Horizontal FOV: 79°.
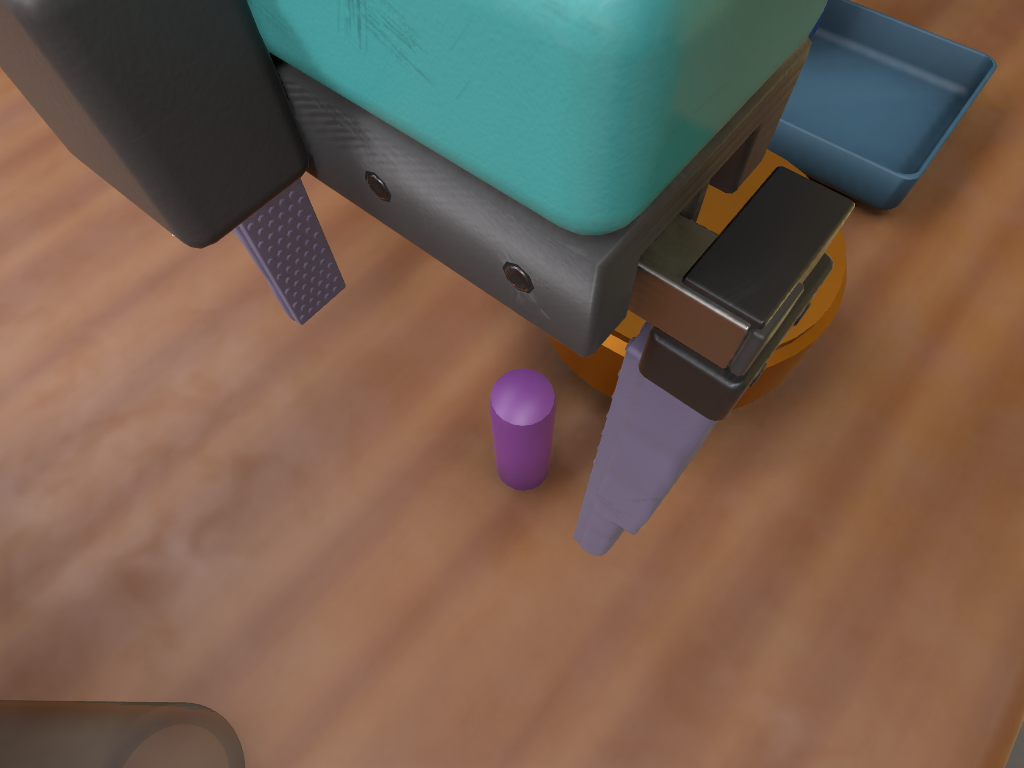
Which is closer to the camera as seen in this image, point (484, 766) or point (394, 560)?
point (484, 766)

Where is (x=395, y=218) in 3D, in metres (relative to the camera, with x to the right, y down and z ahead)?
(-0.016, -0.023, 0.087)

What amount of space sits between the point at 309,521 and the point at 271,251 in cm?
13.7

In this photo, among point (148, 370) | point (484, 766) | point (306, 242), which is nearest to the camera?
point (306, 242)

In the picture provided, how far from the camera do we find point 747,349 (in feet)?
0.24

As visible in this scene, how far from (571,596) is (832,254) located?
18.4 cm

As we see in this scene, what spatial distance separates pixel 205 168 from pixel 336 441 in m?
0.24

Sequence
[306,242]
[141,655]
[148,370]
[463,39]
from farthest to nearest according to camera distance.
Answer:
1. [148,370]
2. [141,655]
3. [306,242]
4. [463,39]

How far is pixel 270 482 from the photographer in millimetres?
297

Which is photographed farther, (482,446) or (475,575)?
(482,446)

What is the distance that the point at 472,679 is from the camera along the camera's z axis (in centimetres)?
25.6

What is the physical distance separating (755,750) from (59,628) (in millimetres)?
294

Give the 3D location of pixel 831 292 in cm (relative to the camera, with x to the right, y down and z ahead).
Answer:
(13.1, -3.8, 25.6)

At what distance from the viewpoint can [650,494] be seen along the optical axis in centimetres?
12.7

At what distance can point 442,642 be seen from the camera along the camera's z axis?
263 mm

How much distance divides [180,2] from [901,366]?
348 mm

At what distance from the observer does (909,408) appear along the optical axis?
1.013 ft

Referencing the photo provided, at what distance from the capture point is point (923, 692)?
0.25 metres

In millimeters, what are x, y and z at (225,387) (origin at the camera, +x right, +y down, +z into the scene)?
(-148, 2, 321)

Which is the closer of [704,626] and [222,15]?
[222,15]

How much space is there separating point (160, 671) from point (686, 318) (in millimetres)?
280

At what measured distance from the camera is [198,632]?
0.27 m

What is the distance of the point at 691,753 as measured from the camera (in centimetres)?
24.3
